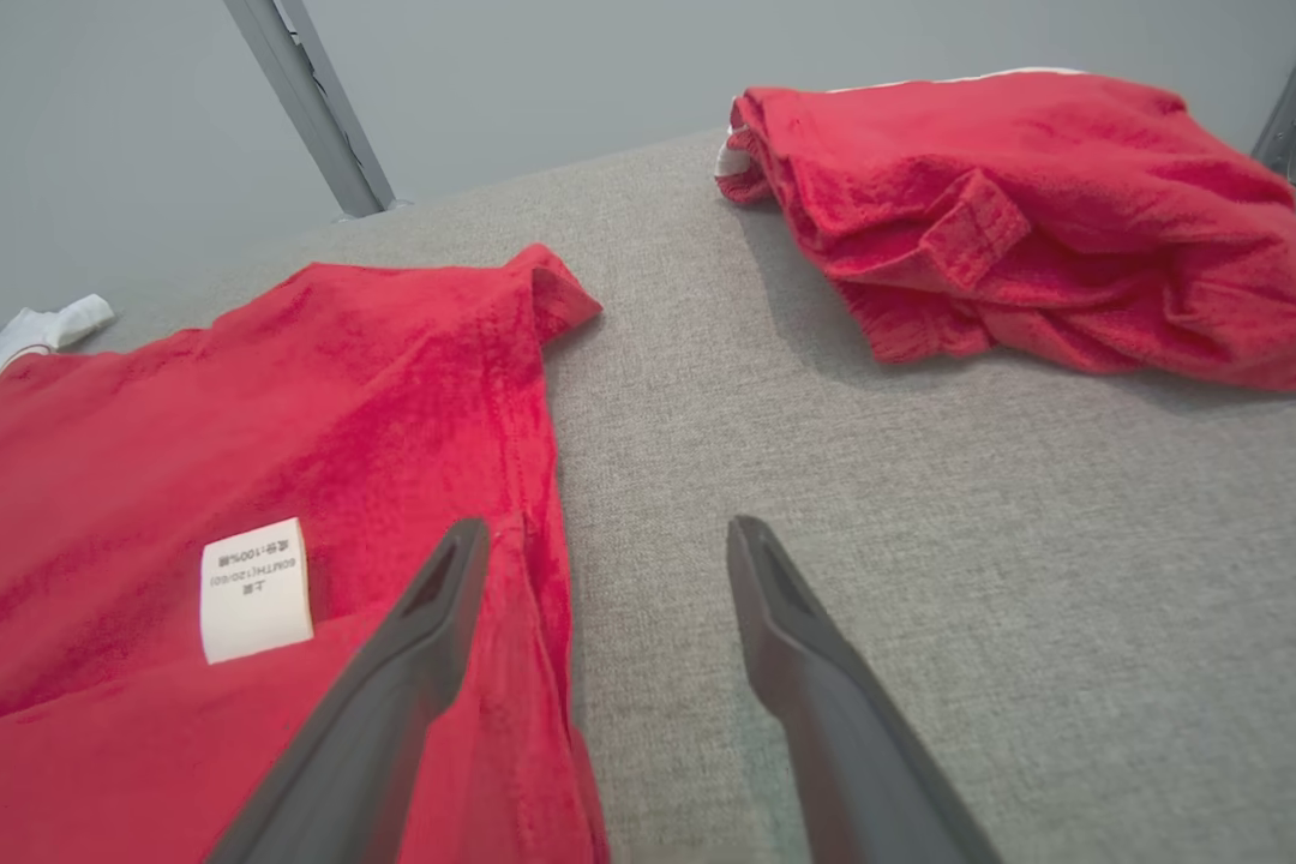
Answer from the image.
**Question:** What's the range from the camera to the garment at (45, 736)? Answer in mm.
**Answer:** Around 140mm.

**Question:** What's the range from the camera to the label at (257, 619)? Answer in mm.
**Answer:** Around 139mm.

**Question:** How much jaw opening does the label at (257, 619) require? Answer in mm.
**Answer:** Around 26mm.

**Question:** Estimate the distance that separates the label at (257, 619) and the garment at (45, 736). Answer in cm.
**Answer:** Around 6.3cm.

